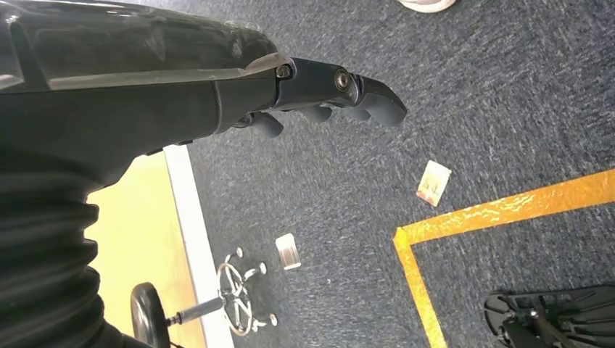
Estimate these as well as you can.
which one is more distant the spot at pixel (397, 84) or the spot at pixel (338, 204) the spot at pixel (338, 204)
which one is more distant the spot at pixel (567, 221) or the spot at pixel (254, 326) the spot at pixel (254, 326)
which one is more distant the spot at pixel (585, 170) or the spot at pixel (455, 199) the spot at pixel (455, 199)
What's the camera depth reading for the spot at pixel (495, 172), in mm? approx. 536 millimeters
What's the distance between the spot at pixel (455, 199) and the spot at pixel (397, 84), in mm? approx. 258 millimeters
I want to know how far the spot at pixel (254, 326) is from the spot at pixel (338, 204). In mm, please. approx. 655 millimeters
